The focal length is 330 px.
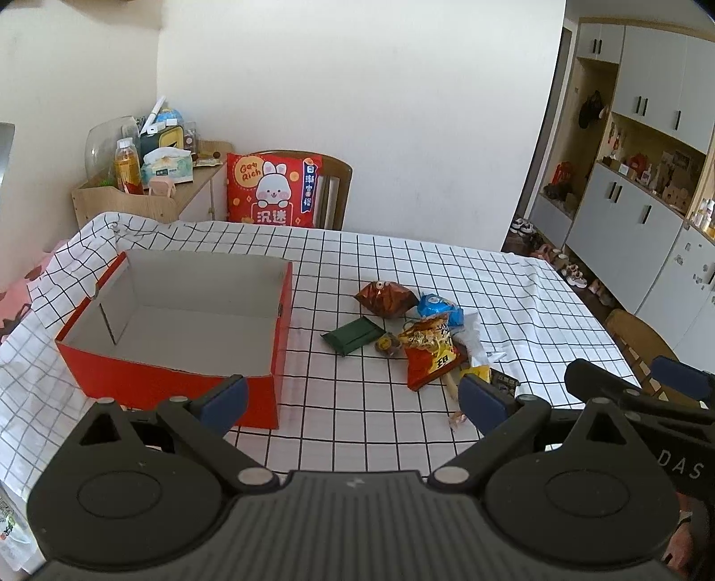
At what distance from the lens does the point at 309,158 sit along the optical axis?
1179 mm

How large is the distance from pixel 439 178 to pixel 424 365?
1.102m

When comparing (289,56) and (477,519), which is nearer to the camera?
(477,519)

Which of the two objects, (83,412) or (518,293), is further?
(518,293)

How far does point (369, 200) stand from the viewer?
1375 mm

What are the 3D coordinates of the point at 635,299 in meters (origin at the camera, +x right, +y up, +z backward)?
(1.948, -0.006, -1.715)

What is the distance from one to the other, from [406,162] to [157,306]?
111.4 cm

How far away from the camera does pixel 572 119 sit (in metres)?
2.362

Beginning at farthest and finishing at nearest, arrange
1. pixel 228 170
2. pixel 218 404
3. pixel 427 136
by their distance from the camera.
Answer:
pixel 427 136 > pixel 228 170 > pixel 218 404

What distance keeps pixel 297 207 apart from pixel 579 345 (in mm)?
1026

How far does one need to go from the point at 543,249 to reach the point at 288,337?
2740mm

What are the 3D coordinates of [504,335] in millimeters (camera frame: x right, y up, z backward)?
(271, -68, -562)

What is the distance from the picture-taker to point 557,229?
2598mm

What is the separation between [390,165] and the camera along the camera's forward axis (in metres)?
1.284

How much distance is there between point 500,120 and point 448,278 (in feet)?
3.100

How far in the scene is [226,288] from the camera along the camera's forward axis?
48.8 centimetres

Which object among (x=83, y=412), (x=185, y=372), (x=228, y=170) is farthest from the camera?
(x=228, y=170)

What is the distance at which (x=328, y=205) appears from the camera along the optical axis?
1.304m

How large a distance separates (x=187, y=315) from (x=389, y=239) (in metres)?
0.485

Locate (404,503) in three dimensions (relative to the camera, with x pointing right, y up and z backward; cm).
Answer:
(0.9, -3.7, -5.1)

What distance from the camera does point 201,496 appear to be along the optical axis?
4.9 centimetres

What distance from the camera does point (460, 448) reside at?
382 mm
